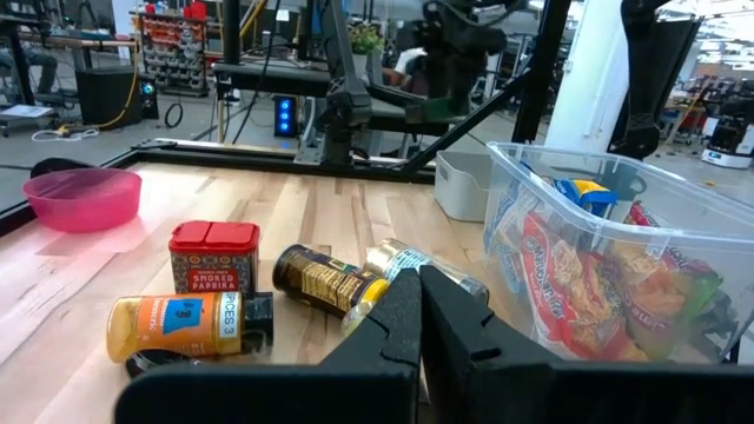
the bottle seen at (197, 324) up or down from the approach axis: down
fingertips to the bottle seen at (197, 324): 22 cm
